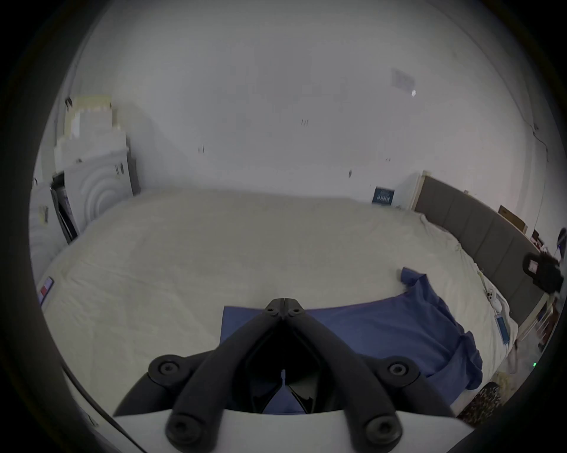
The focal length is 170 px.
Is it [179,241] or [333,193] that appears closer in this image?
[179,241]

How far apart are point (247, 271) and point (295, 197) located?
25.67 inches

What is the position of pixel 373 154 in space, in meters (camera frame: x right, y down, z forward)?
(0.599, -0.489, 0.950)

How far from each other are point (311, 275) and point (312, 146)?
0.809 meters

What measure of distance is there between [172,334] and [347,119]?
1.236 metres

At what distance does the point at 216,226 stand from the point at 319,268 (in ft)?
1.295

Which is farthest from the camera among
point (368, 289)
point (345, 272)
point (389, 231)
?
point (389, 231)

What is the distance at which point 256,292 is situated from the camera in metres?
0.367

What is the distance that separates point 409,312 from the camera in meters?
0.318

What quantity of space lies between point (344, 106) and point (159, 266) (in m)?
1.197

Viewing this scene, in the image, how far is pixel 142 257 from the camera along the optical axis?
393mm

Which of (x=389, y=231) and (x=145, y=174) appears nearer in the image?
(x=389, y=231)

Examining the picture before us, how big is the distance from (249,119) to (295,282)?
93.4 centimetres

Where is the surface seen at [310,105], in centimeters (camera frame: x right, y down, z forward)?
(15.8, -72.5, 81.6)

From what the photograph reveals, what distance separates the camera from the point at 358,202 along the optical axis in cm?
102.4

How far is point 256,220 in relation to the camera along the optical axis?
0.667 metres

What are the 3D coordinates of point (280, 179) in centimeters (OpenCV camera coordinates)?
(-2.6, -30.4, 103.9)

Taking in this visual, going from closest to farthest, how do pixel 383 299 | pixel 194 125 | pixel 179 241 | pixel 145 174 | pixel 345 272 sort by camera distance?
pixel 383 299 → pixel 345 272 → pixel 179 241 → pixel 194 125 → pixel 145 174

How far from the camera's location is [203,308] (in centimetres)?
30.6

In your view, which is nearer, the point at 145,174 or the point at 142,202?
the point at 142,202

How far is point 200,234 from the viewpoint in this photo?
53.6 centimetres

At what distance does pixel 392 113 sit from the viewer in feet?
2.627

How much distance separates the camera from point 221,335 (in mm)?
263
